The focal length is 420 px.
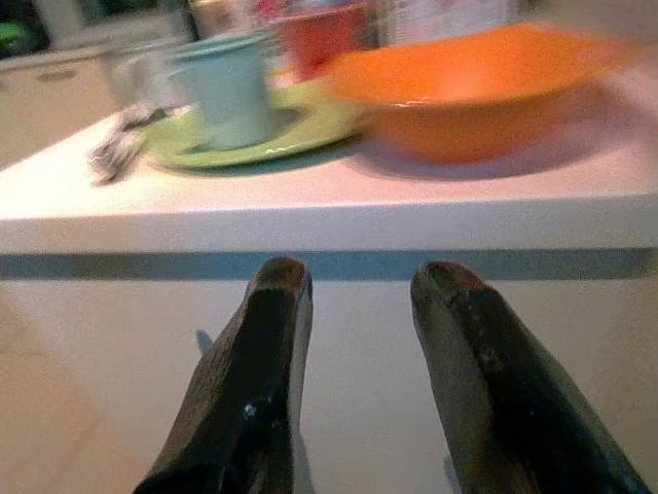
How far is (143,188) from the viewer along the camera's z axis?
325 millimetres

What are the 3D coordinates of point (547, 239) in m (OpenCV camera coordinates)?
(0.112, -0.002, 0.214)

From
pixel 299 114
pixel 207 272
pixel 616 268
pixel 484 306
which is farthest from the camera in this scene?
pixel 299 114

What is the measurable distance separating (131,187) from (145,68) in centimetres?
26.7

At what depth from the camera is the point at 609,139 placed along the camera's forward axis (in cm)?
24.0

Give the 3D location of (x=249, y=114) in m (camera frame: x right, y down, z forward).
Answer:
(-0.067, -0.107, 0.349)

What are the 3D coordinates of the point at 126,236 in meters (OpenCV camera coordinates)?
(-0.145, -0.005, 0.298)

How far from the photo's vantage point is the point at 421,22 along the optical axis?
478 millimetres

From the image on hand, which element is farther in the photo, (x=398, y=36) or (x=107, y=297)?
(x=398, y=36)

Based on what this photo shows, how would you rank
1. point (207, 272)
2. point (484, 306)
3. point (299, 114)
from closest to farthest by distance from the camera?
1. point (484, 306)
2. point (207, 272)
3. point (299, 114)

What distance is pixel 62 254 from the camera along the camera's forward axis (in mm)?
327

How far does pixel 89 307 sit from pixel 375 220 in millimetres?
278

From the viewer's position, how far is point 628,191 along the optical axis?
197 mm

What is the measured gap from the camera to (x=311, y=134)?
13.82 inches

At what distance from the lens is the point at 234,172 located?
12.32 inches

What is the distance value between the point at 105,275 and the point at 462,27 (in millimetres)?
450

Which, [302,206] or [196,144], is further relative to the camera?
[196,144]

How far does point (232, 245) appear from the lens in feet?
0.906

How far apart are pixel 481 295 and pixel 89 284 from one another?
35.1cm

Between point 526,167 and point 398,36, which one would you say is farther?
point 398,36

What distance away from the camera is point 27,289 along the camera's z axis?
1.221 ft

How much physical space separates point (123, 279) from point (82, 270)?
3.7 cm

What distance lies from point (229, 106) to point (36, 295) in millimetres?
245
